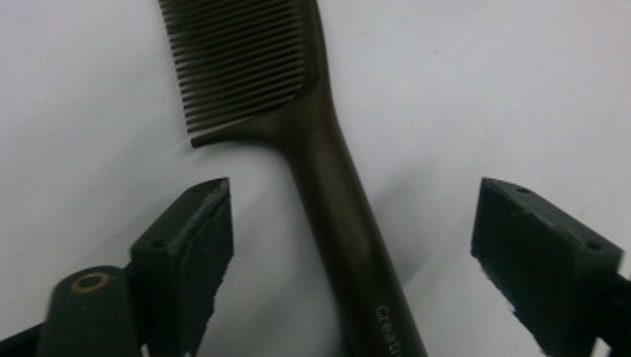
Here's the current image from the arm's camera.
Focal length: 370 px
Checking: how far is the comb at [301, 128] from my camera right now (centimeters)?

Approximately 11.2 cm.

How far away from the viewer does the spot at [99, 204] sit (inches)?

Approximately 4.5 in.

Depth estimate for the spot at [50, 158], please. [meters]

Approximately 0.117 m.

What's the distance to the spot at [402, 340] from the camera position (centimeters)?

Approximately 9.6 cm.

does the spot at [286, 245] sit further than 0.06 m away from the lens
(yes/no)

Yes.

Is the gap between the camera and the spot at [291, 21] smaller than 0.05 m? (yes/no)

No.

